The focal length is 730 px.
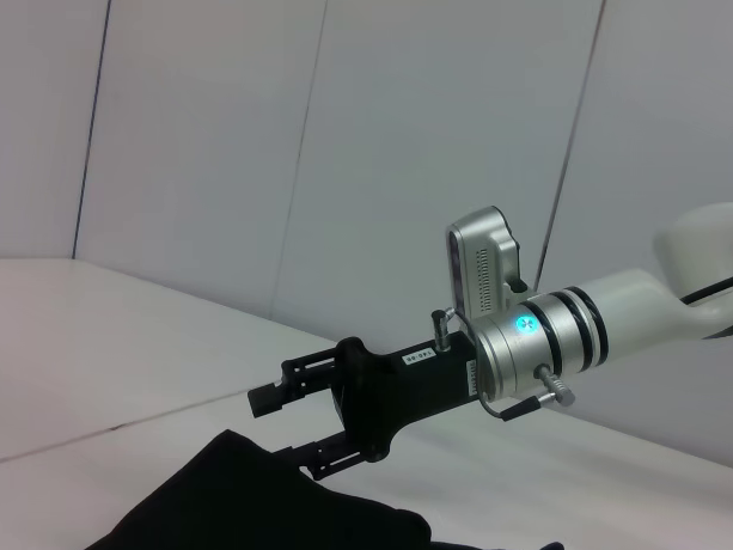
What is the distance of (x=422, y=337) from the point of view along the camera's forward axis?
3.226 ft

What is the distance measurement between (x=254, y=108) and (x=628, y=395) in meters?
0.644

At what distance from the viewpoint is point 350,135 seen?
101.0cm

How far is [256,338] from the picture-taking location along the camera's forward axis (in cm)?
95.0

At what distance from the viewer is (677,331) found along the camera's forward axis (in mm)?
506

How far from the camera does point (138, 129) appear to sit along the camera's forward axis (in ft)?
3.757

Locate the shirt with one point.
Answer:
(252, 507)

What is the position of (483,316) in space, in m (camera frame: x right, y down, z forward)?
(0.080, 0.028, 0.498)

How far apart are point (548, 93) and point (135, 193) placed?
646 mm

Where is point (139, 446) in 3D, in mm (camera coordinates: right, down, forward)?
(-175, 132, 563)

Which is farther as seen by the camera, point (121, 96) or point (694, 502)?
point (121, 96)

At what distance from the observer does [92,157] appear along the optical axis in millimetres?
1176

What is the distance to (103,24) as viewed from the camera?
3.750 feet

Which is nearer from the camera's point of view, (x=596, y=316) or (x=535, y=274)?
(x=596, y=316)

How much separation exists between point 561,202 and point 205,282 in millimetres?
544

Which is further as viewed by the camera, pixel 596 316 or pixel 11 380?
pixel 11 380

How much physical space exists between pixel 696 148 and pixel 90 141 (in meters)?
0.886

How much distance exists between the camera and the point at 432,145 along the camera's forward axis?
0.964 metres
